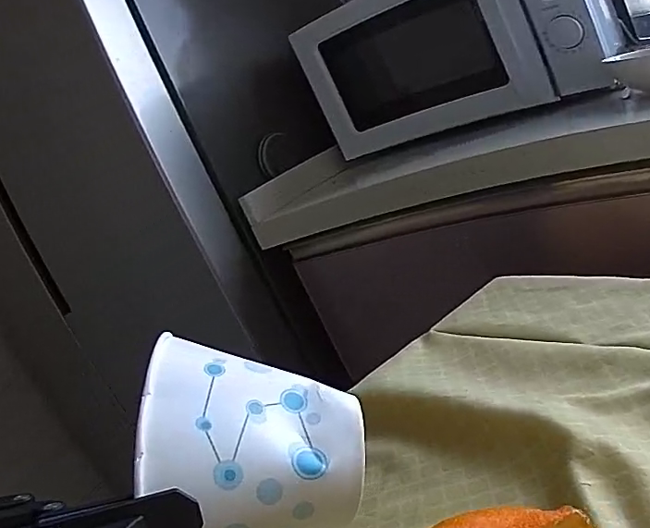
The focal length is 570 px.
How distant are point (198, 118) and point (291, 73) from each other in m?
0.250

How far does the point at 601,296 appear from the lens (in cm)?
37.1

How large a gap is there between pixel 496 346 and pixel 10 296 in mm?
1218

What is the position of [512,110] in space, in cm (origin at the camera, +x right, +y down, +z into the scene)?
(24.9, -22.6, 75.2)

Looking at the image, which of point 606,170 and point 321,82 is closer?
point 606,170

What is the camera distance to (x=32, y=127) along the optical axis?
87.0cm

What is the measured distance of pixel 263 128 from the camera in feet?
3.002

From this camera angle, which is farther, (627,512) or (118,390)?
(118,390)

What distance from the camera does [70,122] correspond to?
0.810 m

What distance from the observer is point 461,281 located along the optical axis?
0.692 meters

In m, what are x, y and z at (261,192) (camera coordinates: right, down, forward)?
(-0.095, -0.108, 0.847)

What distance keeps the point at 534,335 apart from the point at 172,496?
10.77 inches

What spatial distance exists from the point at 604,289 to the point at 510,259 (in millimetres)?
262

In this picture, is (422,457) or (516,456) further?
(422,457)

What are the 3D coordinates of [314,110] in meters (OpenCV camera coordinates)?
(-0.025, -0.283, 1.020)

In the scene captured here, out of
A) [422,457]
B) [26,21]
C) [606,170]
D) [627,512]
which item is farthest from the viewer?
[26,21]

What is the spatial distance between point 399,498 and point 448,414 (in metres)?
0.058

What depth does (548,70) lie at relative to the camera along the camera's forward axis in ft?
2.325

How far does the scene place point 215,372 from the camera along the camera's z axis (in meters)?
0.199

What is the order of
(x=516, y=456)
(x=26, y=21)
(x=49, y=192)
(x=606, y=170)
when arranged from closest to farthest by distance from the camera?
(x=516, y=456) < (x=606, y=170) < (x=26, y=21) < (x=49, y=192)

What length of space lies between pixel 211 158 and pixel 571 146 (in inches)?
19.60

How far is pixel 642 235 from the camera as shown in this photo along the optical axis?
21.11 inches

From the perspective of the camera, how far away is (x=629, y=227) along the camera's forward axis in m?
0.541
